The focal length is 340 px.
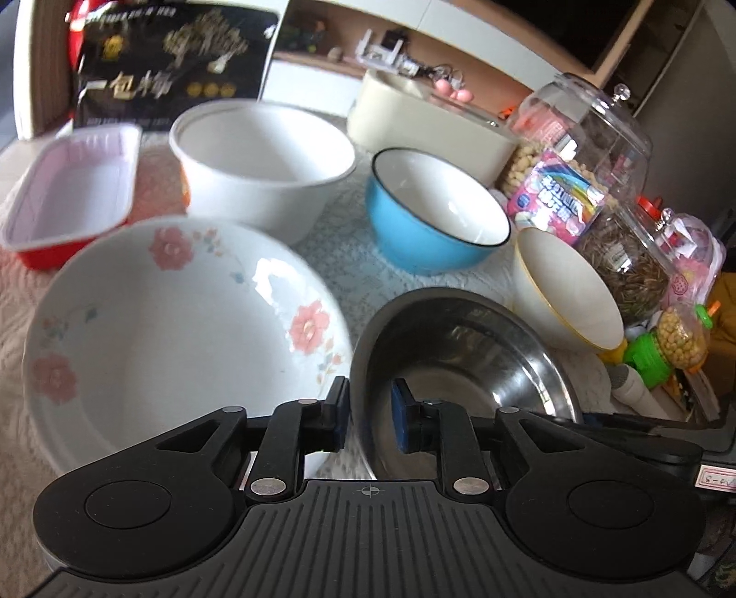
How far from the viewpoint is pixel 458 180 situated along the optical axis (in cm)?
33.7

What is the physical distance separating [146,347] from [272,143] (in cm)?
21.5

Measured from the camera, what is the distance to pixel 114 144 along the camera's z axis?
0.254 metres

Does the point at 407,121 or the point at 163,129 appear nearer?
the point at 163,129

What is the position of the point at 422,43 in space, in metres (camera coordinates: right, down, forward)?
(0.291, -1.447, 1.490)

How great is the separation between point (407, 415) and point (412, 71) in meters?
2.010

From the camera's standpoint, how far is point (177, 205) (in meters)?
0.260

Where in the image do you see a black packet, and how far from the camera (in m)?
(169, 60), 0.256 m

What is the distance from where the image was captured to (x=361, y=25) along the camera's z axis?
1347 millimetres

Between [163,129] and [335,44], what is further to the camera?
[335,44]

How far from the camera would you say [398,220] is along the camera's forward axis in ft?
0.828

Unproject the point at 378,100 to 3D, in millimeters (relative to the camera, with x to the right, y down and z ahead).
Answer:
(11, -260, 384)

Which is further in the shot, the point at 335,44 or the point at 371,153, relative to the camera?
the point at 335,44

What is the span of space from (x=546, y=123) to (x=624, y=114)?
0.146m

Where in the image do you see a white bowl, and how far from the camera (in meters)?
(261, 161), 0.298 meters

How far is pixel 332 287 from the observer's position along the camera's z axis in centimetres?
26.9

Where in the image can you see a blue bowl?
(432, 215)

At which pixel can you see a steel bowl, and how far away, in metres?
(465, 359), 0.248 metres

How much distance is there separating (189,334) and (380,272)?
168 mm

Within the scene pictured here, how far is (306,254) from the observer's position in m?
0.280

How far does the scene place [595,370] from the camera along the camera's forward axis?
32.6cm

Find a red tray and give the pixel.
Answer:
[69,193]

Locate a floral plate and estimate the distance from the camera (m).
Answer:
(161, 331), 0.186 m
